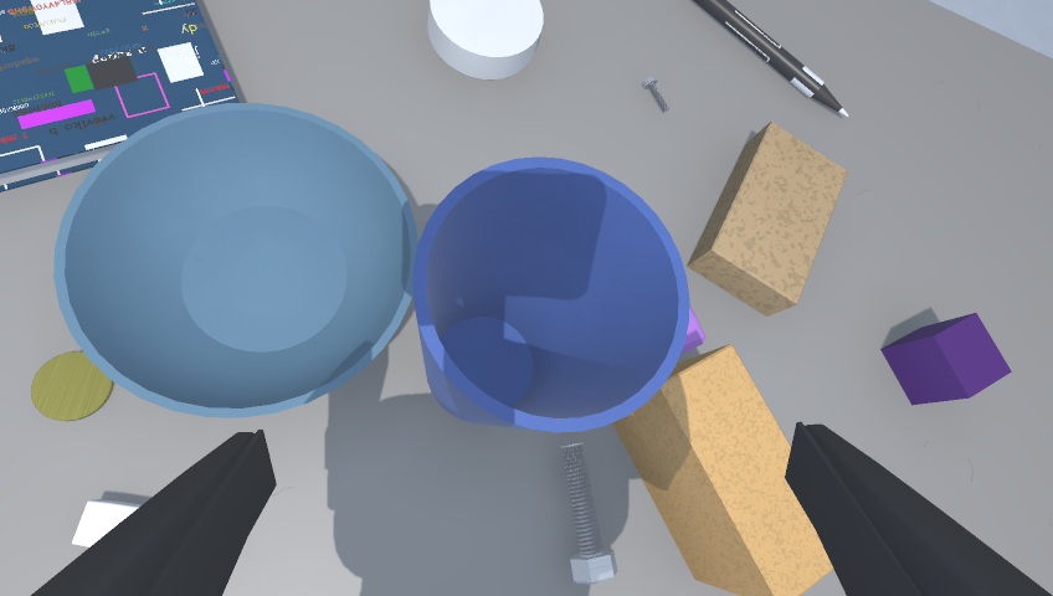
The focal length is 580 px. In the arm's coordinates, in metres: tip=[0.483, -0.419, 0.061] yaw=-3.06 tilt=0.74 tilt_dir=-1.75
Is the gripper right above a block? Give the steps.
Block: pixel (946, 360)
Going straight down, the gripper lands at: (449, 462)
Offset right in the picture ≈ 0.218 m
Offset up in the picture ≈ 0.041 m
Picture right, in the arm's axes = (cos(yaw), sin(yaw)) = (cos(-3.06), sin(-3.06)) = (-0.997, -0.082)
Picture up, in the arm's axes = (-sin(yaw), cos(yaw)) = (0.082, -0.997)
Move = offset right × picture right + offset up × picture up = 0.218 × (-0.997, -0.082) + 0.041 × (0.082, -0.997) = (-0.214, -0.059) m
Target = tip + move = (0.483, -0.419) + (-0.214, -0.059) = (0.269, -0.478) m
Length of the move = √((-0.214)² + (-0.059)²) = 0.222 m
Lined up (within 0.02 m)? 0.222 ≥ 0.02, so no
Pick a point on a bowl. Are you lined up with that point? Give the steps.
Bowl: pixel (235, 260)
Going straight down, the gripper lands at: (449, 462)
Offset right in the picture ≈ -0.087 m
Offset up in the picture ≈ 0.077 m
Picture right, in the arm's axes = (cos(yaw), sin(yaw)) = (cos(-3.06), sin(-3.06)) = (-0.997, -0.082)
Picture up, in the arm's axes = (-sin(yaw), cos(yaw)) = (0.082, -0.997)
Move = offset right × picture right + offset up × picture up = -0.087 × (-0.997, -0.082) + 0.077 × (0.082, -0.997) = (0.093, -0.070) m
Target = tip + move = (0.483, -0.419) + (0.093, -0.070) = (0.576, -0.489) m
Length of the move = √(0.093² + (-0.070)²) = 0.116 m
Lined up (within 0.02 m)? 0.116 ≥ 0.02, so no
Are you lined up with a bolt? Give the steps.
Bolt: pixel (656, 92)
Going straight down, the gripper lands at: (449, 462)
Offset right in the picture ≈ 0.100 m
Offset up in the picture ≈ 0.181 m
Picture right, in the arm's axes = (cos(yaw), sin(yaw)) = (cos(-3.06), sin(-3.06)) = (-0.997, -0.082)
Picture up, in the arm's axes = (-sin(yaw), cos(yaw)) = (0.082, -0.997)
Move = offset right × picture right + offset up × picture up = 0.100 × (-0.997, -0.082) + 0.181 × (0.082, -0.997) = (-0.085, -0.189) m
Target = tip + move = (0.483, -0.419) + (-0.085, -0.189) = (0.398, -0.608) m
Length of the move = √((-0.085)² + (-0.189)²) = 0.207 m
Lined up (within 0.02 m)? 0.207 ≥ 0.02, so no
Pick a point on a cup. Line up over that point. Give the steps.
Cup: pixel (548, 298)
Going straight down, the gripper lands at: (449, 462)
Offset right in the picture ≈ 0.029 m
Offset up in the picture ≈ 0.056 m
Picture right, in the arm's axes = (cos(yaw), sin(yaw)) = (cos(-3.06), sin(-3.06)) = (-0.997, -0.082)
Picture up, in the arm's axes = (-sin(yaw), cos(yaw)) = (0.082, -0.997)
Move = offset right × picture right + offset up × picture up = 0.029 × (-0.997, -0.082) + 0.056 × (0.082, -0.997) = (-0.024, -0.058) m
Target = tip + move = (0.483, -0.419) + (-0.024, -0.058) = (0.459, -0.477) m
Length of the move = √((-0.024)² + (-0.058)²) = 0.063 m
Lined up to begin with (within 0.02 m)? 0.063 ≥ 0.02, so no
